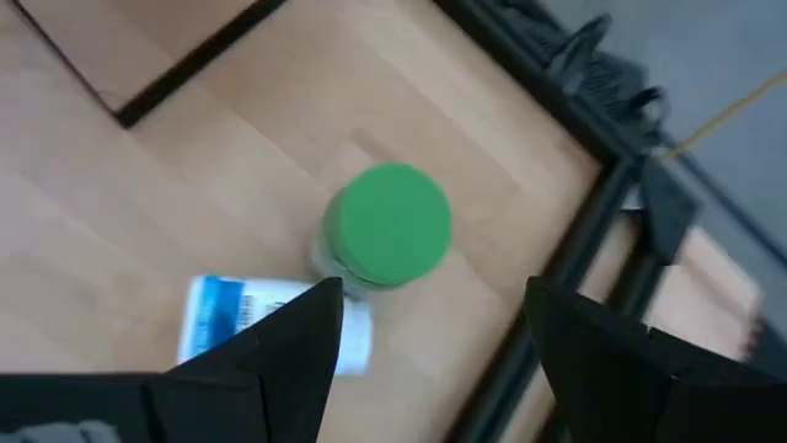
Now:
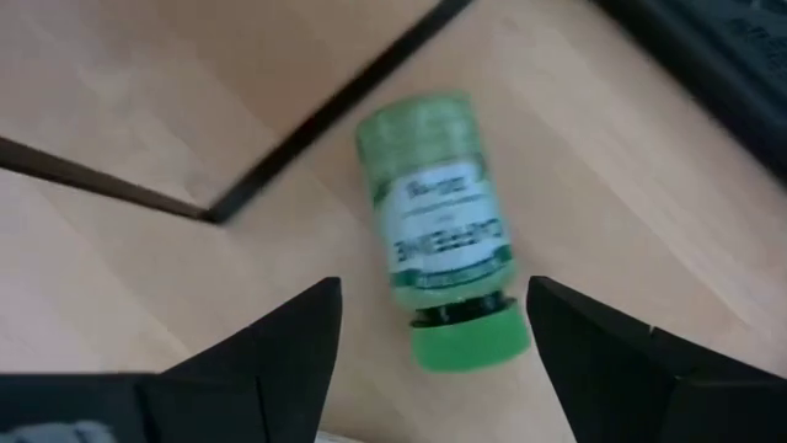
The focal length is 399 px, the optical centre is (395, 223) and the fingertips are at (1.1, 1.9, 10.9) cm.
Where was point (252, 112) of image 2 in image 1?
[148, 39]
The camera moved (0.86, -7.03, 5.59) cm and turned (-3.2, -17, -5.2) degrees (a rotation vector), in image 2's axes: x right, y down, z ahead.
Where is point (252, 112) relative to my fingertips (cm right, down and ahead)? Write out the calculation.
Same point in image 1: (148, 39)
Lens distortion: small
Corrected for the turn = (148, 39) rotated by (3.2, 17, 5.2) degrees = (302, 20)
Disparity in y = 20 - 112 = -92 px
Pixels from centre = 20 - 223 = -203 px
Depth = (focal length * move down - pixels from centre * move ahead) / disparity = (399 * (-7.03) - (-203) * 5.59) / (-92) = (-2804.97 - (-1134.77)) / (-92) = -1670.2 / (-92) = 18.2 cm
Right of the camera = (x - centre x) * depth / focal length = (252 - 395) * 18.2 / 399 = -6.5 cm
Down from the camera = (y - centre y) * depth / focal length = (112 - 223) * 18.2 / 399 = -5.1 cm
Offset = (right, down, depth) - fingertips = (-6.5, -5.1, 18.2) - (1.1, 1.9, 10.9) = (-7.6, -7.0, 7.3) cm
Between the fingers? no
